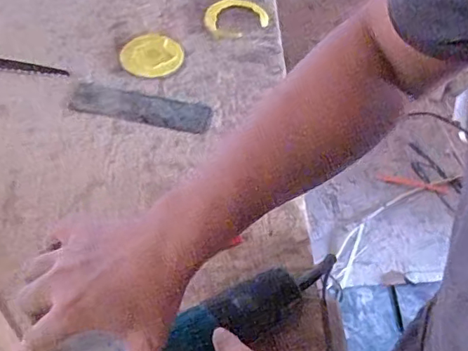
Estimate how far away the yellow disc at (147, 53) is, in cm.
79.1
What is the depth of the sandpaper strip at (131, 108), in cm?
74.0
